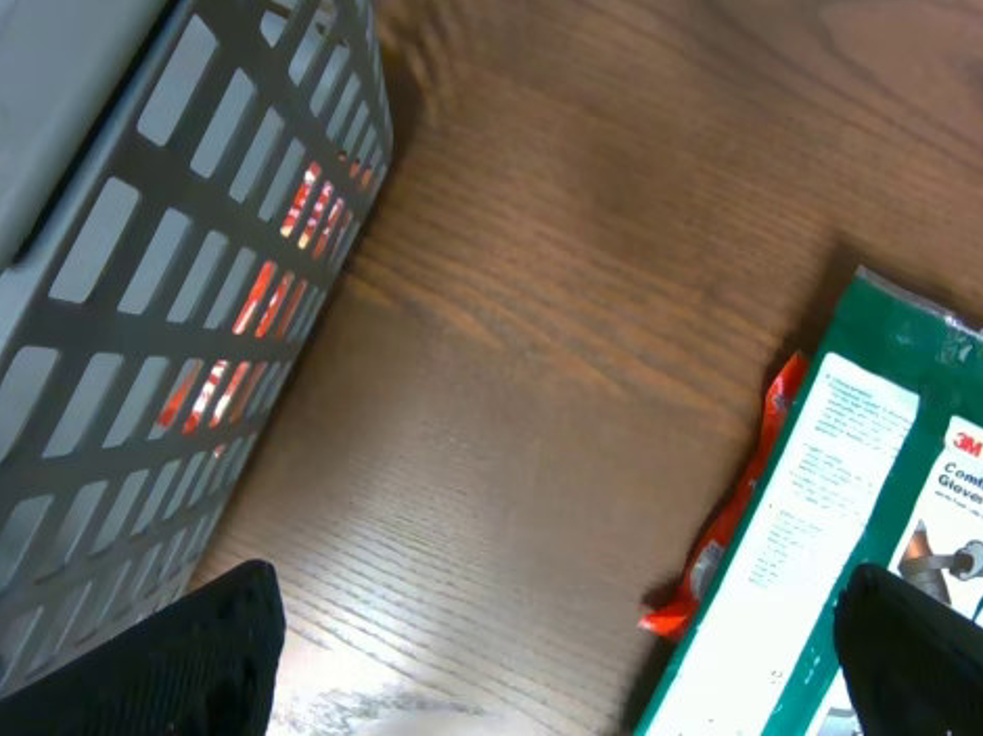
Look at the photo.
How far laterally do the gripper fingers have to travel to be aligned with the packet at pixel column 938, row 419 in millimeters? Answer in a sentence.

The horizontal offset in the image from the tool tip to the packet at pixel column 938, row 419 is 187 millimetres right.

Measured only along the gripper's pointing direction, how far away from the fingertips is the packet at pixel column 938, row 419 in millimeters? Answer in a sentence.

Only counting the approach direction, the packet at pixel column 938, row 419 is forward of the fingertip plane by 213 millimetres.

What lateral offset do the fingertips have to make up to be aligned with the grey lattice basket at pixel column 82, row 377 in millimeters? Answer in a sentence.

In the left-right direction, the grey lattice basket is displaced from the claw by 109 millimetres left.

Along the approach vector, what's the offset from the TCP to the grey lattice basket in millimeters? Answer in a sentence.

Measured along the approach axis, the fingertips are short of the grey lattice basket by 68 millimetres.

